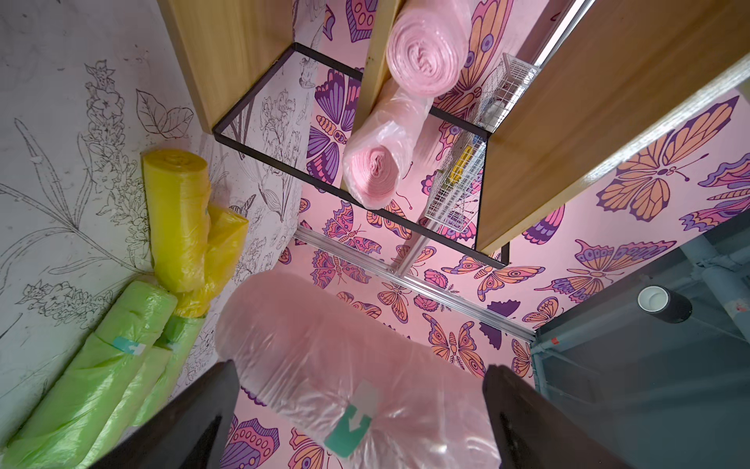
Query: Left or right: which way does the pale pink roll at 428,41 travel to reach the green roll at 53,442 in this shot?
Result: left
Query: Looking at this image, is the pale pink roll at 428,41 placed to the right or the left of the yellow roll at 175,171?
Result: right
Query: Looking at the pale pink roll at 428,41, would the yellow roll at 175,171 have to come closer to the camera or go farther from it to end up there?
Result: closer
Query: Which vertical direction in the image is the green roll at 53,442 from the yellow roll at 175,171? Answer up or down.
Result: down
Query: Toward the green roll at 53,442 in the image: is the pale pink roll at 428,41 moved up or down?
Result: down
